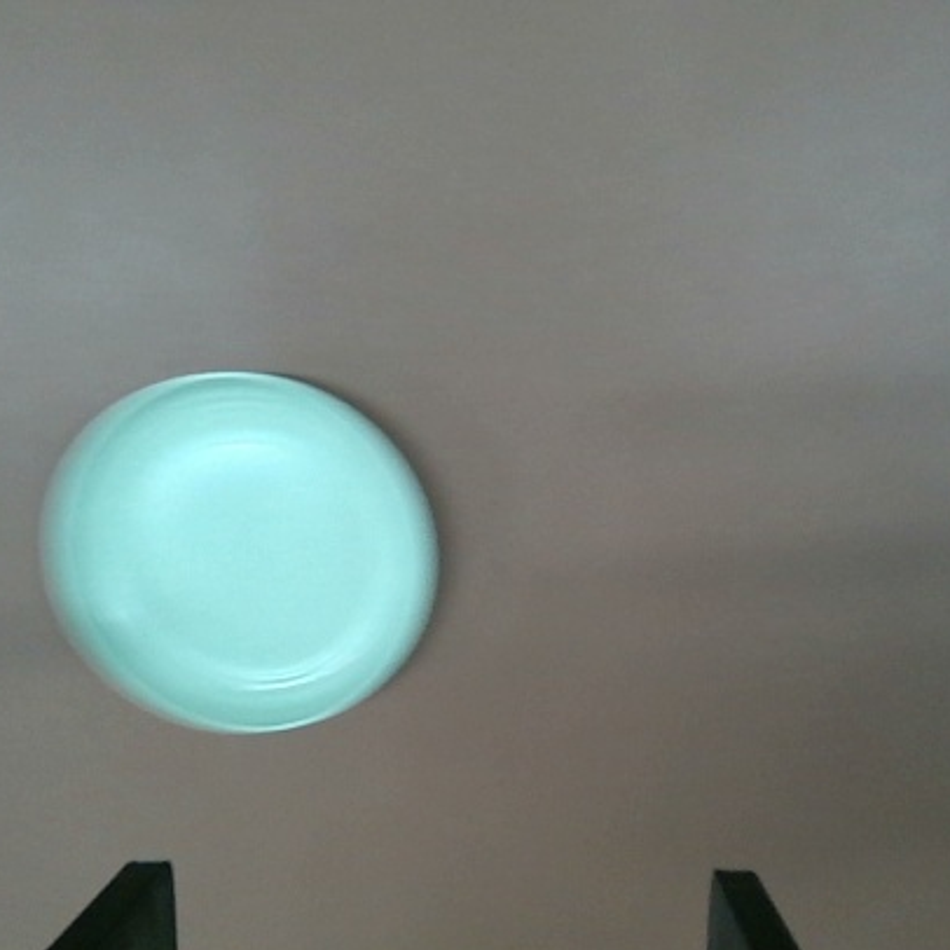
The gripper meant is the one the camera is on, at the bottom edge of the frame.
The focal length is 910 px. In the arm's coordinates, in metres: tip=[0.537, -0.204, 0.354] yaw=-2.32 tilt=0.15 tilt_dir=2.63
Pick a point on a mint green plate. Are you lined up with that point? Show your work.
Mint green plate: at (242, 537)
Going straight down, the gripper lands at: (458, 531)
Error right in the picture ≈ -0.122 m
Error up in the picture ≈ 0.000 m
Picture right, in the arm's axes = (cos(yaw), sin(yaw)) = (cos(-2.32), sin(-2.32)) = (-0.681, -0.732)
Picture up, in the arm's axes = (-sin(yaw), cos(yaw)) = (0.732, -0.681)
Move = error right * picture right + error up * picture up = -0.122 * (-0.681, -0.732) + 0.000 * (0.732, -0.681) = (0.083, 0.089) m
Target = tip + move = (0.537, -0.204) + (0.083, 0.089) = (0.620, -0.115) m
Distance to move = sqrt(0.083^2 + 0.089^2) = 0.122 m
Lined up (within 0.02 m)? 0.122 >= 0.02, so no
